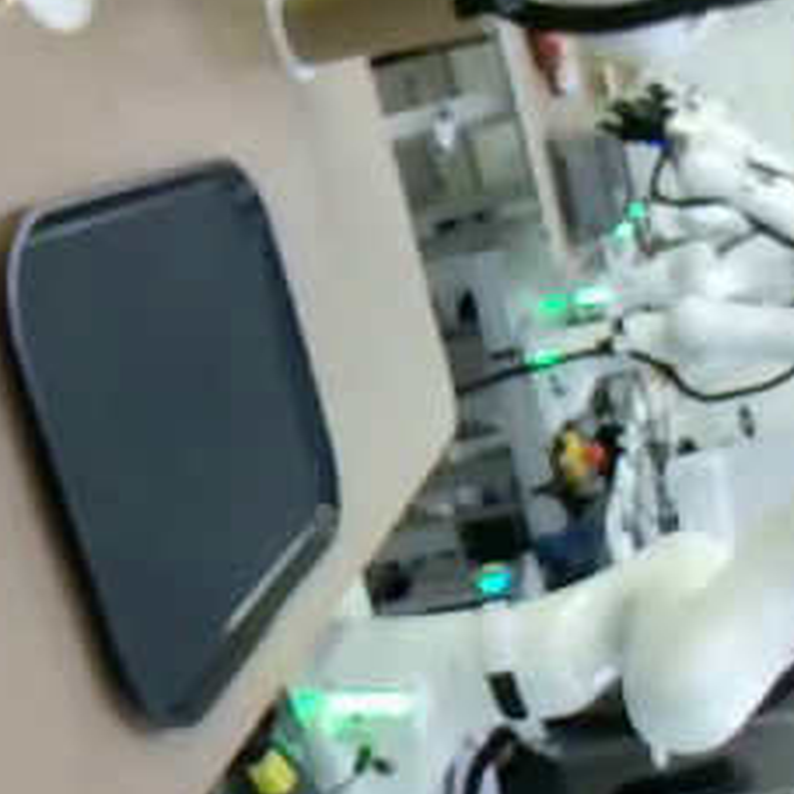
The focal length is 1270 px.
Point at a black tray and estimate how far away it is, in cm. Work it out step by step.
Pixel: (183, 445)
Endpoints: (113, 193), (243, 661)
Apparent size = sqrt((243 - 113)^2 + (661 - 193)^2) = 486 px
Real size: about 26.4 cm
Depth = focal length * real size / apparent size = 1270 * 26.4 / 486 = 69.0 cm
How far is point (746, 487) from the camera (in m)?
2.802
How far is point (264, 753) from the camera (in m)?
0.971
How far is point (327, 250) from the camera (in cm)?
98.9
